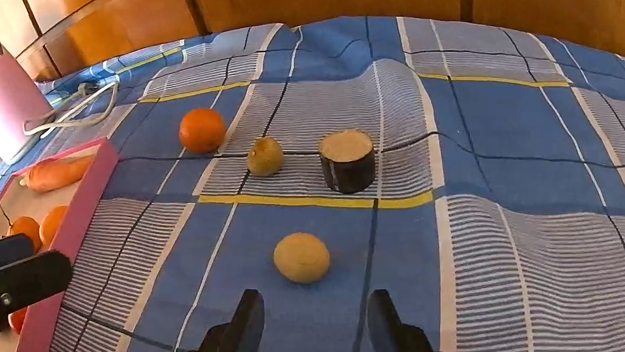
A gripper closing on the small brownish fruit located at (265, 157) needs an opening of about 25 millimeters.
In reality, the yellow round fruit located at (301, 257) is 29 millimeters wide.
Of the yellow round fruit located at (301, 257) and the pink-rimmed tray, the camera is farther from the pink-rimmed tray.
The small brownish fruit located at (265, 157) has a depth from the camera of 219 millimeters.
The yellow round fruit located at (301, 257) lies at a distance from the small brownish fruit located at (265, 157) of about 88 millimeters.
